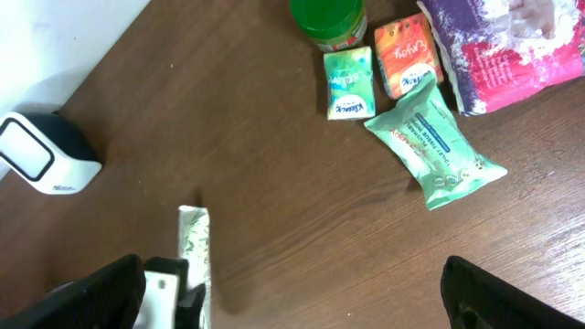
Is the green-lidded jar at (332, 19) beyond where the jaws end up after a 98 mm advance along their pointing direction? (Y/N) Y
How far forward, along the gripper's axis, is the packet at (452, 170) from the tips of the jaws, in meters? Something like 0.190 m.
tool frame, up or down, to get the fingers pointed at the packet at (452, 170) In the gripper's own frame, pointing straight at the packet at (452, 170) requires the gripper to move down.
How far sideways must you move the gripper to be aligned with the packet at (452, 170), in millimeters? Best guess: 158 mm right.
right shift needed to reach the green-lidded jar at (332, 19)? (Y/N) Y
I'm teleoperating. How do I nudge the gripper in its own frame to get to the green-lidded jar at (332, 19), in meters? You'd move 0.037 m right, 0.079 m up and 0.228 m forward.
